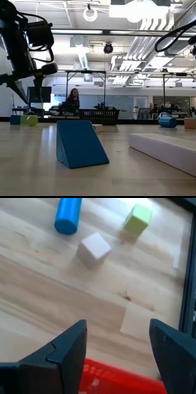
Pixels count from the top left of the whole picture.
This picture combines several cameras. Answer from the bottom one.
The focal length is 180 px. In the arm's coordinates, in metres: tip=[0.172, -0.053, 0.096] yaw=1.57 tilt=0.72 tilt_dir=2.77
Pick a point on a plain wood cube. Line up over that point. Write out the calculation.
Plain wood cube: at (94, 249)
Going straight down, the gripper lands at: (84, 338)
Error right in the image ≈ 0.002 m
Error up in the image ≈ 0.106 m
Image right, in the arm's axes = (cos(yaw), sin(yaw)) = (cos(1.57), sin(1.57)) = (0.001, 1.000)
Image up, in the arm's axes = (-sin(yaw), cos(yaw)) = (-1.000, 0.001)
Move = error right × image right + error up × image up = 0.002 × (0.001, 1.000) + 0.106 × (-1.000, 0.001) = (-0.106, 0.002) m
Target = tip + move = (0.172, -0.053) + (-0.106, 0.002) = (0.066, -0.051) m
Length of the move = √((-0.106)² + 0.002²) = 0.106 m
Lined up before moving (within 0.02 m)? 0.106 ≥ 0.02, so no
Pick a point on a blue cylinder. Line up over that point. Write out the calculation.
Blue cylinder: at (68, 212)
Going straight down, the gripper lands at: (84, 338)
Error right in the image ≈ -0.032 m
Error up in the image ≈ 0.154 m
Image right, in the arm's axes = (cos(yaw), sin(yaw)) = (cos(1.57), sin(1.57)) = (0.001, 1.000)
Image up, in the arm's axes = (-sin(yaw), cos(yaw)) = (-1.000, 0.001)
Move = error right × image right + error up × image up = -0.032 × (0.001, 1.000) + 0.154 × (-1.000, 0.001) = (-0.154, -0.032) m
Target = tip + move = (0.172, -0.053) + (-0.154, -0.032) = (0.018, -0.085) m
Length of the move = √((-0.154)² + (-0.032)²) = 0.157 m
Lined up before moving (within 0.02 m)? 0.157 ≥ 0.02, so no
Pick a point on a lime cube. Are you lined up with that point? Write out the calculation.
Lime cube: at (137, 218)
Going straight down, the gripper lands at: (84, 338)
Error right in the image ≈ 0.069 m
Error up in the image ≈ 0.171 m
Image right, in the arm's axes = (cos(yaw), sin(yaw)) = (cos(1.57), sin(1.57)) = (0.001, 1.000)
Image up, in the arm's axes = (-sin(yaw), cos(yaw)) = (-1.000, 0.001)
Move = error right × image right + error up × image up = 0.069 × (0.001, 1.000) + 0.171 × (-1.000, 0.001) = (-0.171, 0.069) m
Target = tip + move = (0.172, -0.053) + (-0.171, 0.069) = (0.001, 0.016) m
Length of the move = √((-0.171)² + 0.069²) = 0.184 m
Lined up (within 0.02 m)? 0.184 ≥ 0.02, so no
